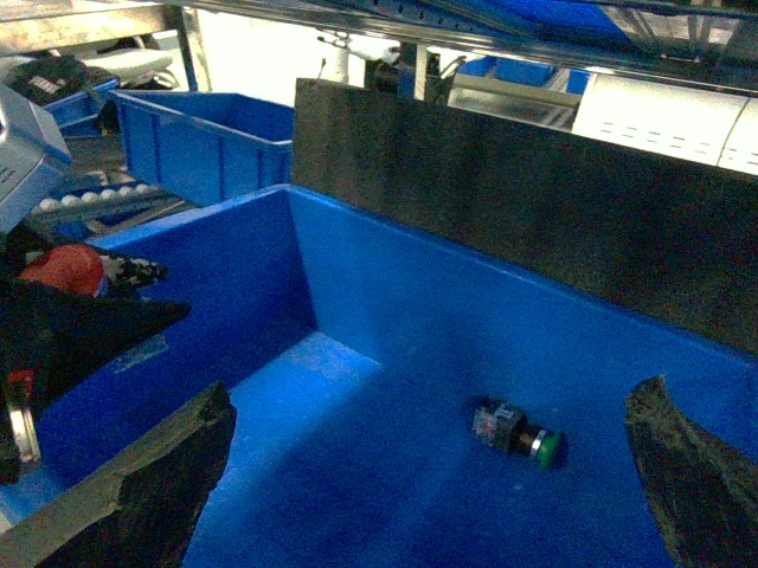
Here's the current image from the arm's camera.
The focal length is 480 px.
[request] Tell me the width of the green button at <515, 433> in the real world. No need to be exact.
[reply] 0.04 metres
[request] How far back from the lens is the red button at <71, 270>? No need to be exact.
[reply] 0.23 metres
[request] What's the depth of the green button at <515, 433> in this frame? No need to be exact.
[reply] 0.43 metres
